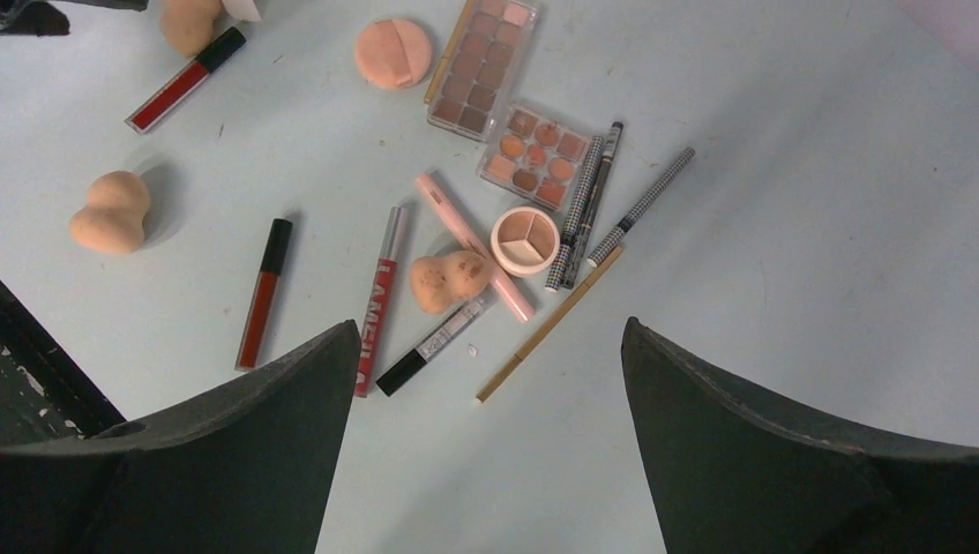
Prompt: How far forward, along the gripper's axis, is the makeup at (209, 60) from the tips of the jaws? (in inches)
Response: It's 10.6 in.

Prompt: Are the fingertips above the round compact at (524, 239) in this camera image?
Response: No.

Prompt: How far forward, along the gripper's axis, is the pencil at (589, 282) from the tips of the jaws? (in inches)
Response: It's 5.7 in.

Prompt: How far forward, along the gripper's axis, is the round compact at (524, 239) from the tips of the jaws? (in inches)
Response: It's 6.4 in.

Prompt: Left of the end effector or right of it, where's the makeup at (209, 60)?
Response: Left, judging by the image.

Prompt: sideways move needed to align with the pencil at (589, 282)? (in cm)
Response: 7.2 cm to the right to line up with the pencil at (589, 282).

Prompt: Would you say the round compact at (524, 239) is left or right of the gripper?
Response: The answer is right.

